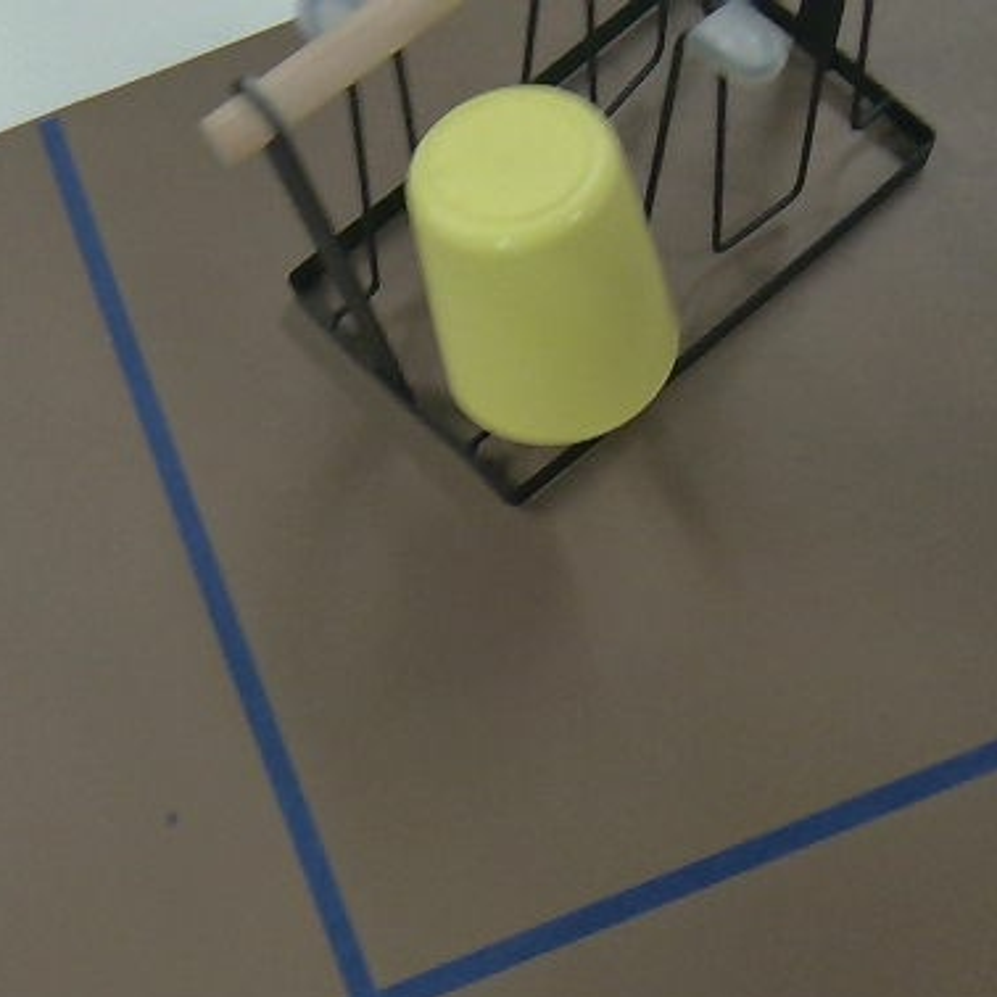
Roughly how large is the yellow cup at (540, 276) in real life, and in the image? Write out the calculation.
Real span ~ 10.2 cm
Edge pixels: (488, 92), (588, 440)
Span in pixels = sqrt((588 - 488)**2 + (440 - 92)**2) = 362 px
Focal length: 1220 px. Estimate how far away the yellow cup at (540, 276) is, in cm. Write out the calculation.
Depth = focal length * real span / span in pixels = 1220 * 10.2 / 362 = 34.4 cm
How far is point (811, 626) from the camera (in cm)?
45.5
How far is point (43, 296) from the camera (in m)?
0.506
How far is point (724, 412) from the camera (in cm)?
47.5
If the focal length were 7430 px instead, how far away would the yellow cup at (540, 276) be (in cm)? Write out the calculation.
Depth = focal length * real span / span in pixels = 7430 * 10.2 / 362 = 209.4 cm
